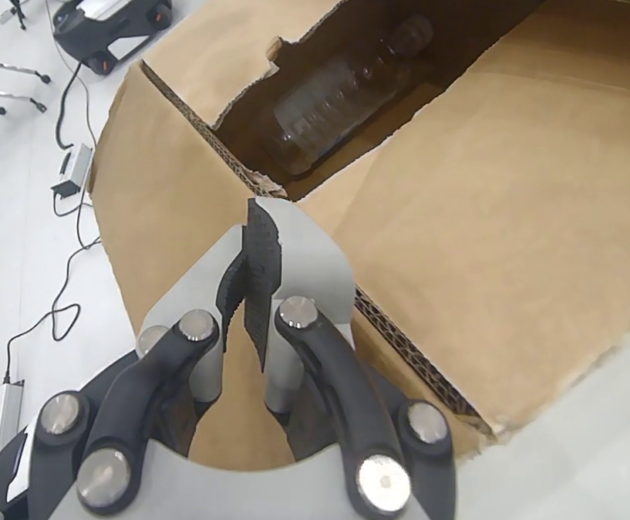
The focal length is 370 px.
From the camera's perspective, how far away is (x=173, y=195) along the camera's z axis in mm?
183

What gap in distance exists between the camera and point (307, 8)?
198 millimetres

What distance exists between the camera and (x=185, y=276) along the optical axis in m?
0.10

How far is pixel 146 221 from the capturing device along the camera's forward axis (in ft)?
0.64

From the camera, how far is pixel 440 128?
0.533ft

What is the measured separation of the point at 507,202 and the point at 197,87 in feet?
0.57

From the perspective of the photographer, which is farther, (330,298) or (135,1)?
(135,1)

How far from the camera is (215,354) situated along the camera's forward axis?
0.08 meters

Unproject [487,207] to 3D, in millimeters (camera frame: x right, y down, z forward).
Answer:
(58, -18, 135)

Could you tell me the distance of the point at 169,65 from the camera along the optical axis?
0.742 ft

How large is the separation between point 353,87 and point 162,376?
32.8cm

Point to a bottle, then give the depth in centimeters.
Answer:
(344, 104), 34.2 centimeters

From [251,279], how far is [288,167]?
25.6 cm

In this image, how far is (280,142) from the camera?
1.127ft

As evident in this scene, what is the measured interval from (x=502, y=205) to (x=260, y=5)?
0.19 m

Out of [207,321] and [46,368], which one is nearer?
[207,321]

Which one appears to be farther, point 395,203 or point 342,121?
point 342,121

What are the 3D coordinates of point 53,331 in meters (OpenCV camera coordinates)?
(-0.911, 0.258, 1.169)
